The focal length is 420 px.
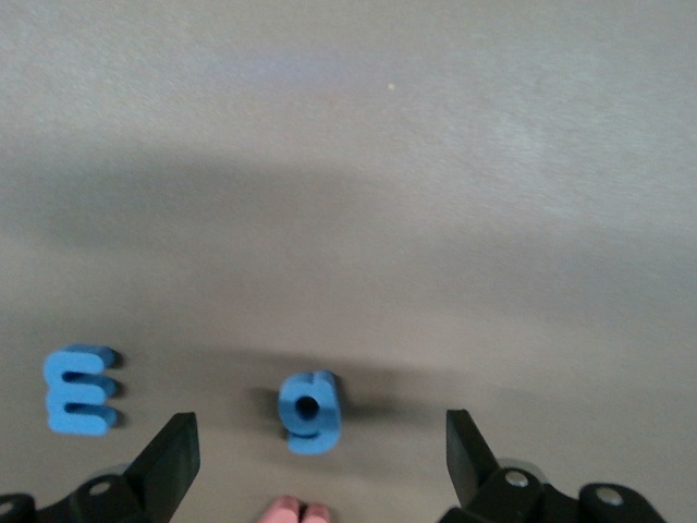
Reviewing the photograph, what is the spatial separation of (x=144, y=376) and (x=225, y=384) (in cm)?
3.4

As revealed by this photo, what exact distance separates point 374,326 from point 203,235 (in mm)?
76

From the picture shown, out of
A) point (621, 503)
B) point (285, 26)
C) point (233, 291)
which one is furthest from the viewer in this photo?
point (233, 291)

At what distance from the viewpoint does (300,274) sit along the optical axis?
0.541 ft

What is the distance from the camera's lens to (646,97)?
0.15 meters

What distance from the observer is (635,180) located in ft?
0.51

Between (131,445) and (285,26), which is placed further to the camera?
(131,445)

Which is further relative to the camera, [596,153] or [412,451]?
[412,451]

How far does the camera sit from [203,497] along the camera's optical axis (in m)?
0.19

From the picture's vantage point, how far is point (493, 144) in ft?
0.51

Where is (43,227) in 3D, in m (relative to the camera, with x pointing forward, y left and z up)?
(0.161, 0.119, 0.014)

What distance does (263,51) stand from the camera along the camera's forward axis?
0.15 meters

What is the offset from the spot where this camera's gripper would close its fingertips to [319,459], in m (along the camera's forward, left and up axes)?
(0.019, 0.003, -0.026)

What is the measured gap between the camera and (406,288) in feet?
0.55

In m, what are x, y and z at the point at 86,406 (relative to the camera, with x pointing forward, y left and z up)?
(0.175, 0.111, -0.060)

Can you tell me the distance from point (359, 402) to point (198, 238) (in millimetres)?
94

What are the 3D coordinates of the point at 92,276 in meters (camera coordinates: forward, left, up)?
(0.166, 0.103, -0.005)

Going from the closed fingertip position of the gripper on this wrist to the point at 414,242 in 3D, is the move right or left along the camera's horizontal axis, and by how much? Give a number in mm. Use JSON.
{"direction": "right", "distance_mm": 35}

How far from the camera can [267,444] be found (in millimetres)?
182

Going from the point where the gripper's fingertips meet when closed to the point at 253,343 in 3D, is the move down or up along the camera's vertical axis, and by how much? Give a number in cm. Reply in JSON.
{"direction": "up", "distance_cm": 2.7}

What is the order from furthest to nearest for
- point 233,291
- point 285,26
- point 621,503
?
point 233,291
point 285,26
point 621,503

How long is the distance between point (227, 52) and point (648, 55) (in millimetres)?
149

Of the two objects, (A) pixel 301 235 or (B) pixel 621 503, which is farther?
(A) pixel 301 235

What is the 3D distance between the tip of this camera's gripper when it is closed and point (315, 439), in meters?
0.01

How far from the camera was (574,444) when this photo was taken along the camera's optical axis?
181 millimetres

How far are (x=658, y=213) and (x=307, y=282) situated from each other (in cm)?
13.7

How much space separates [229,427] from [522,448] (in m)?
0.13
